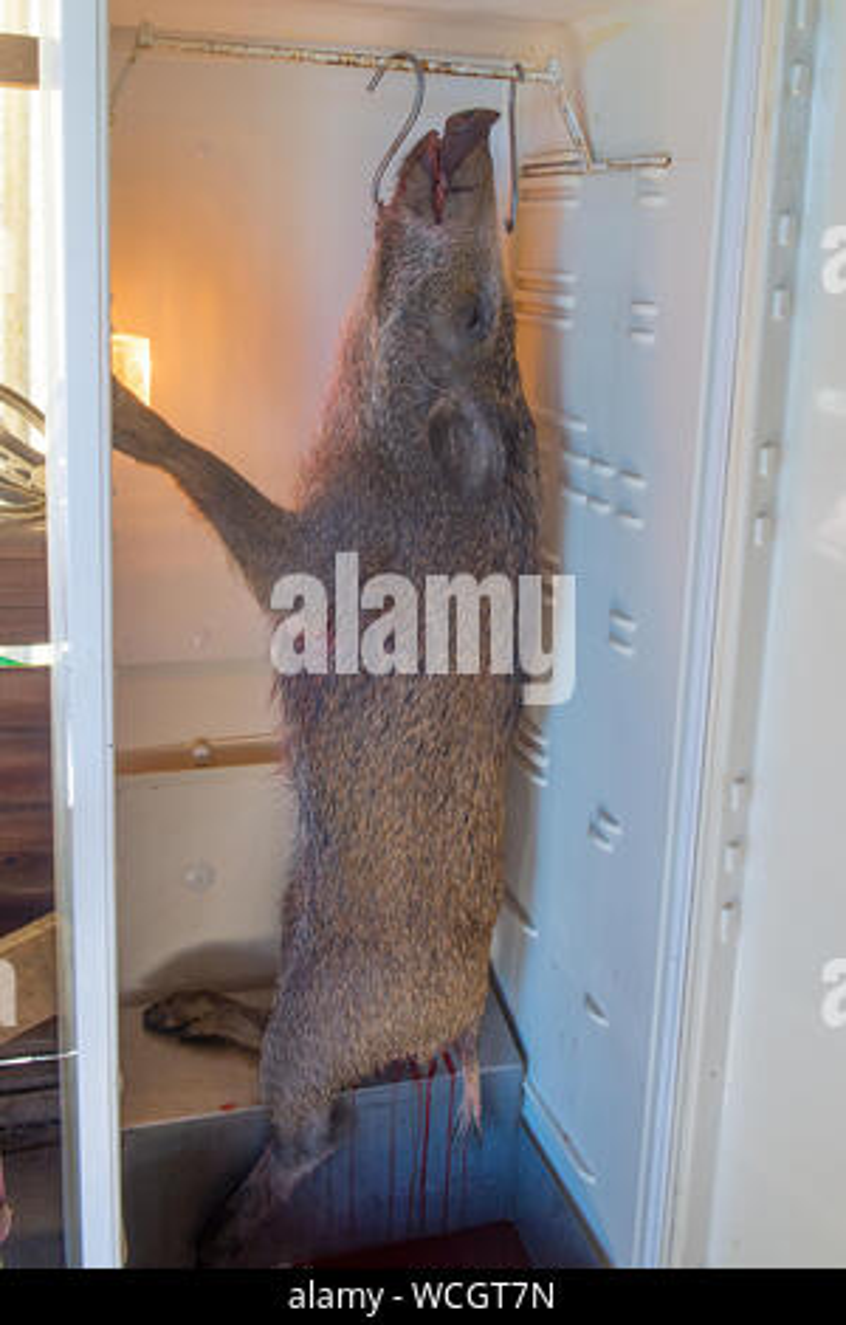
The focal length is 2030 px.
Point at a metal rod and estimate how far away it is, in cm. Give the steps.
Location: (396, 63)
Edges: (142, 29), (666, 159)
Apparent size = sqrt((666 - 142)**2 + (159 - 29)**2) = 540 px
Actual size ~ 52.0 cm
Depth = focal length * actual size / apparent size = 2030 * 52.0 / 540 = 195.5 cm
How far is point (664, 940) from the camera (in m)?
1.860
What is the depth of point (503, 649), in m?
1.998
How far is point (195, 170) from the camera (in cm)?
199.3
